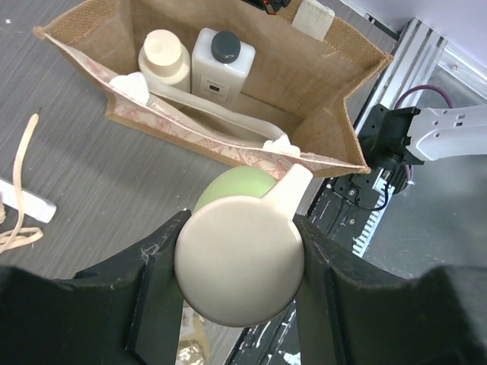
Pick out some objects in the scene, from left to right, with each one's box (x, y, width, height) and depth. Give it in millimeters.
beige cord: [0, 110, 43, 144]; 456 mm
white plastic bar: [0, 178, 56, 45]; 450 mm
burlap tote bag: [34, 0, 357, 179]; 368 mm
white bottle: [138, 30, 53, 64]; 365 mm
white bottle: [192, 28, 64, 80]; 370 mm

